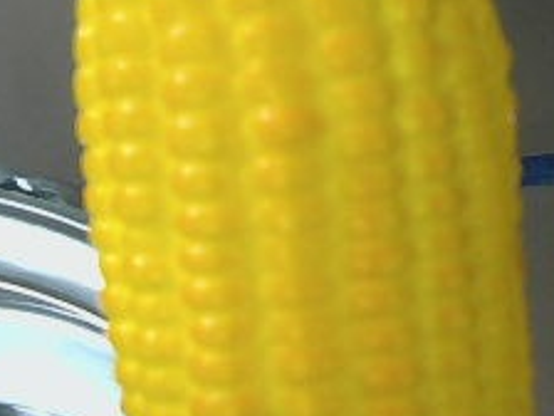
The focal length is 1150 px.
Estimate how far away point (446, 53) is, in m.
0.120
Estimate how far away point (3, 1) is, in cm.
39.5
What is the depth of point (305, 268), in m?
0.115
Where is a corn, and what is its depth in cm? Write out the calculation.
Location: (298, 100)
Edge pixels: (107, 308), (522, 285)
Span in the image = √((522 − 107)² + (308 − 285)²) = 416 px
True span ≈ 4.5 cm
Distance from the camera = focal length × true span / span in the image = 1150 × 4.5 / 416 = 12.4 cm
